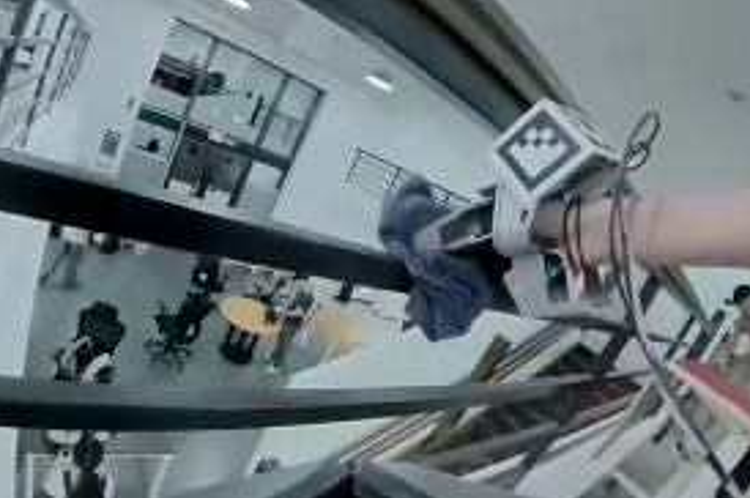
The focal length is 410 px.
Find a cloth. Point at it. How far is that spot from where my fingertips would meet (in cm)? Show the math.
Where the fingertips would meet: pixel (373, 444), depth: about 11.0 cm
Cloth: pixel (453, 291), depth: about 37.1 cm
Forward = object depth - fingertip depth = 37.1 - 11.0 = 26.1 cm
Right of the fingertips: about 9.1 cm
Down from the fingertips: about -2.0 cm
Straight-line distance = sqrt(forward^2 + right^2 + down^2) = sqrt(26.1^2 + 9.1^2 + (-2.0)^2) = 27.7 cm
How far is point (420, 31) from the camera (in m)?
0.30
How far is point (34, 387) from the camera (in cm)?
27.0
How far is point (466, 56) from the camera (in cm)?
33.1
